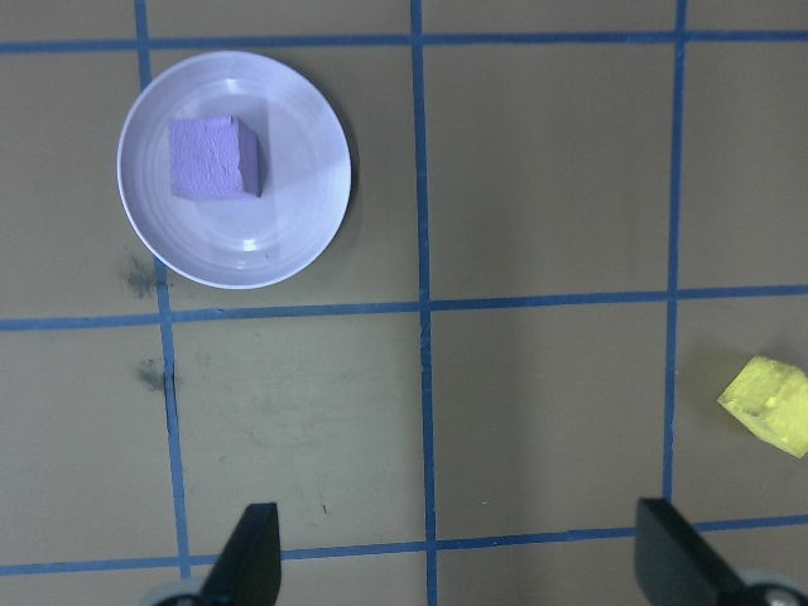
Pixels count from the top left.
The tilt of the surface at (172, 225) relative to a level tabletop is 20 deg.
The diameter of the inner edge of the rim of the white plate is 19.0 cm.
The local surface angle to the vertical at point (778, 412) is 84 deg.
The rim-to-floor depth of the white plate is 2.2 cm.
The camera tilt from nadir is 7 deg.
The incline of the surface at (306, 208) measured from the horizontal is 10 deg.
